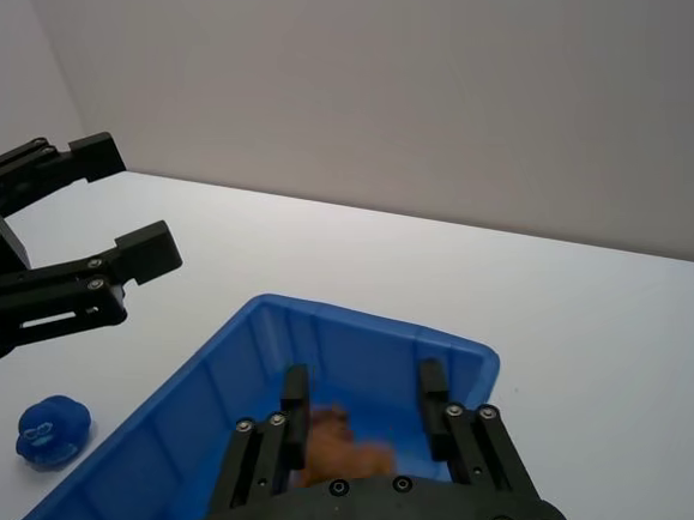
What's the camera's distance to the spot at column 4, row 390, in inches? 16.0
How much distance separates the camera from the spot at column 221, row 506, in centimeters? 11.2
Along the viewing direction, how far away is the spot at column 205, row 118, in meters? 0.643
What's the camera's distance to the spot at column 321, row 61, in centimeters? 51.4
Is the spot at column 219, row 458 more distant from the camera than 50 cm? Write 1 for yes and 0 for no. 0
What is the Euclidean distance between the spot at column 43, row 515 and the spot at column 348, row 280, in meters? 0.302
